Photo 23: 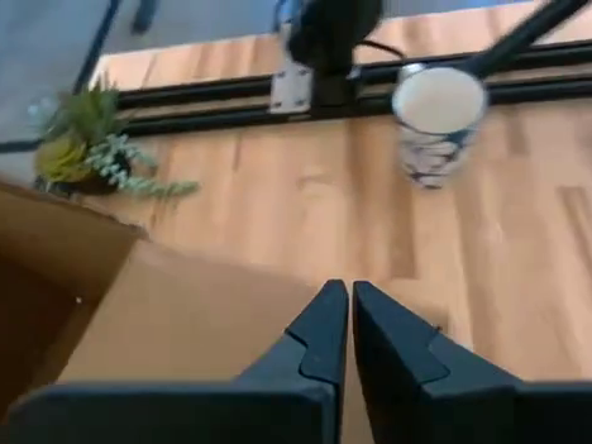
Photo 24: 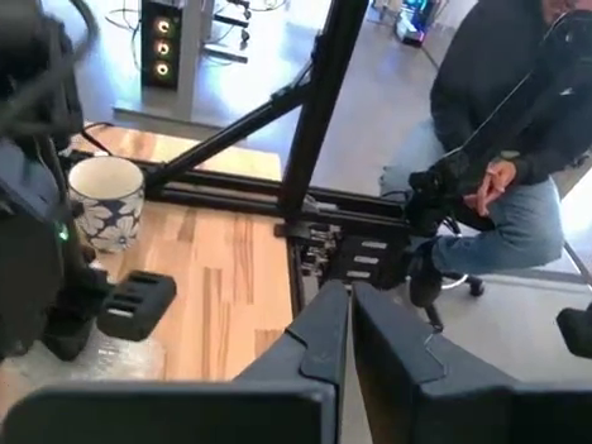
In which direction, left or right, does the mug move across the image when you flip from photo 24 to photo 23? right
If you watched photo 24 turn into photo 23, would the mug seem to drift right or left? right
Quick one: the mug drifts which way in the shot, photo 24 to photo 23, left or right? right
